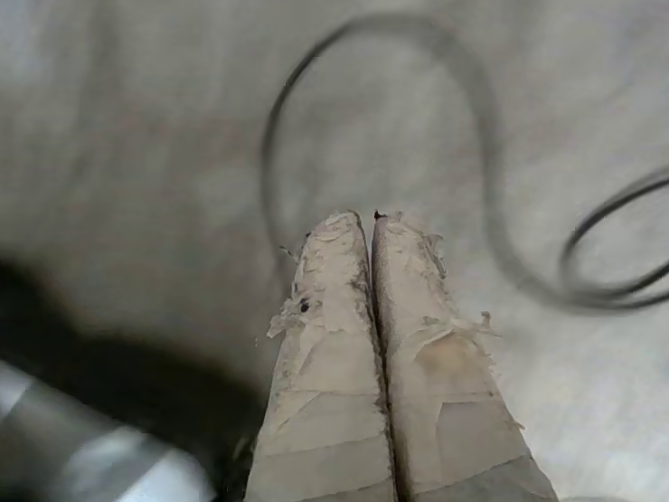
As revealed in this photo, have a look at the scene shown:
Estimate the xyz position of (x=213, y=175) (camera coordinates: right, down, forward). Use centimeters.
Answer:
(-11.1, -6.8, 52.7)

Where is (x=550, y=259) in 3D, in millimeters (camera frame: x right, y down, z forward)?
(203, 8, 556)

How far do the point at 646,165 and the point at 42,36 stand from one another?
1.782ft

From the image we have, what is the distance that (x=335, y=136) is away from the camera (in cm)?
51.9

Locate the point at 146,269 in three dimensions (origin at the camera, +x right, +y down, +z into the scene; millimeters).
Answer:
(-182, 17, 552)

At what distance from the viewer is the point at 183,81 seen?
504 mm

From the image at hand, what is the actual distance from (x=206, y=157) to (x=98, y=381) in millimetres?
237

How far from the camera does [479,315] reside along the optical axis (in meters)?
0.57

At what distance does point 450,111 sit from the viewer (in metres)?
0.52

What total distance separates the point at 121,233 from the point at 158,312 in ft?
0.28

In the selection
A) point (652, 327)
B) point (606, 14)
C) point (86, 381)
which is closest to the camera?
point (86, 381)

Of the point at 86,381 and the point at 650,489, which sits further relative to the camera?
the point at 650,489

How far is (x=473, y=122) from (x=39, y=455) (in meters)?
0.42

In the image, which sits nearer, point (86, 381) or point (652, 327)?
point (86, 381)

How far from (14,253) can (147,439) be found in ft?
0.99

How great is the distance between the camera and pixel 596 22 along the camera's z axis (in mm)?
497

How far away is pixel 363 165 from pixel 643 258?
0.28 meters

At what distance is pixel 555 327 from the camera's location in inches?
22.81

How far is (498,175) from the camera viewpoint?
20.94 inches

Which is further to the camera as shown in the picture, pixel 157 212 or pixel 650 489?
pixel 650 489

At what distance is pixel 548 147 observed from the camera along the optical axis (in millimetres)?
526

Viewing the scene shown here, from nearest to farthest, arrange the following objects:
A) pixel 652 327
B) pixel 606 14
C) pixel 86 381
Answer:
pixel 86 381
pixel 606 14
pixel 652 327

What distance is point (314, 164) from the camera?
0.53m
